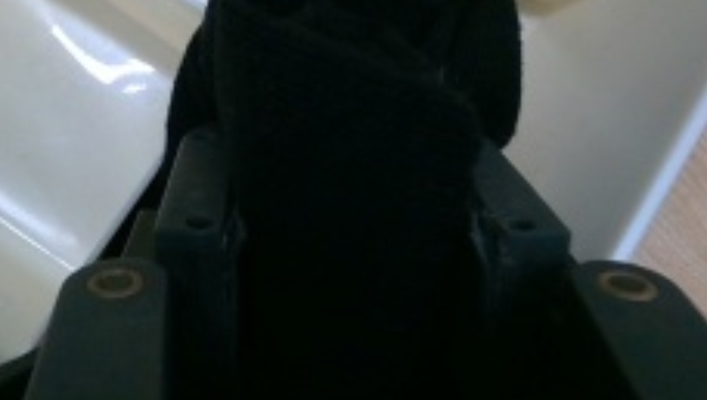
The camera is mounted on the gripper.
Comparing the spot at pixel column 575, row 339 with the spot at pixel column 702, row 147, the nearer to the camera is the spot at pixel column 575, row 339.
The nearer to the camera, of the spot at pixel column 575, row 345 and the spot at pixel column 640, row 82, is the spot at pixel column 575, row 345.
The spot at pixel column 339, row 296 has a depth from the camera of 3.2 in.
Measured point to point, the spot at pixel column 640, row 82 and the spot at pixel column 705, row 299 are 3.8 in apart.
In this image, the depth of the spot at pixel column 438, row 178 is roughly 3.2 in.
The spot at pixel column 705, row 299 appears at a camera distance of 7.5 in.
